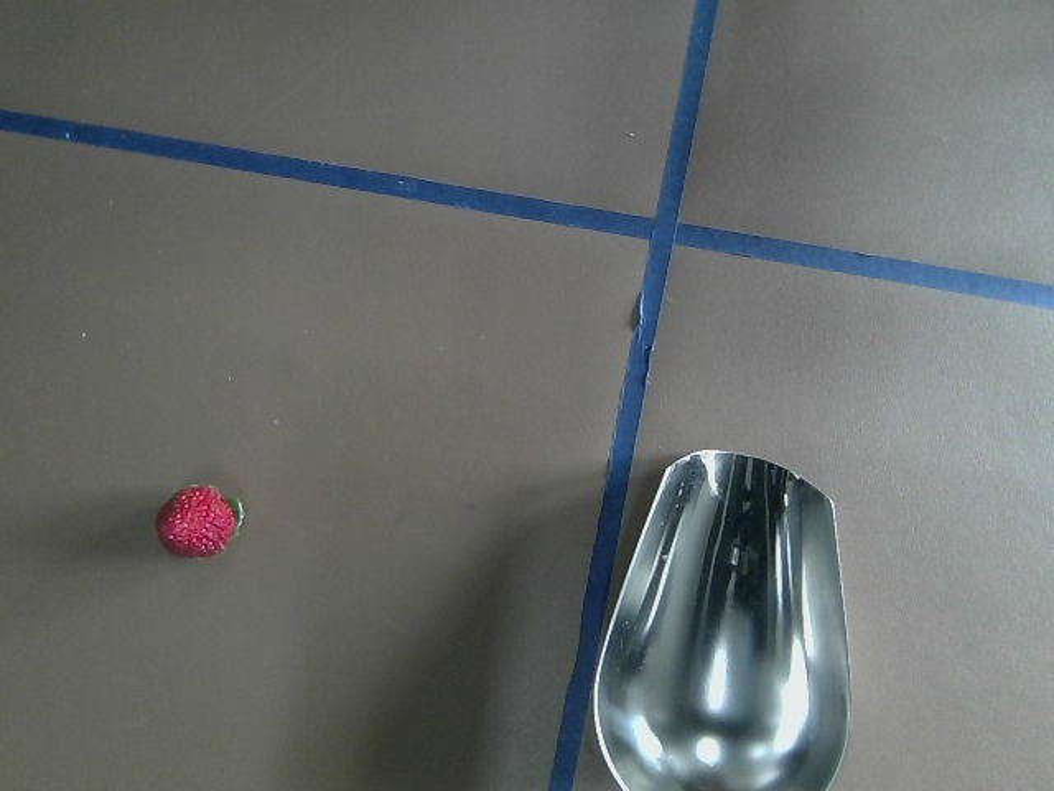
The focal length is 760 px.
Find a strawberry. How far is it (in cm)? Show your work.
Location: (200, 521)
Edge pixels: (157, 521), (244, 521)
Apparent span = 244 - 157 = 87 px
Actual span: about 3.8 cm
Distance = focal length * actual span / apparent span = 760 * 3.8 / 87 = 33.2 cm
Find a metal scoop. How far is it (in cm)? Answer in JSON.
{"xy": [723, 641], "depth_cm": 31.1}
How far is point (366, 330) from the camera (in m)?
0.350
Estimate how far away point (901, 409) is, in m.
0.335
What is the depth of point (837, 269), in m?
0.340
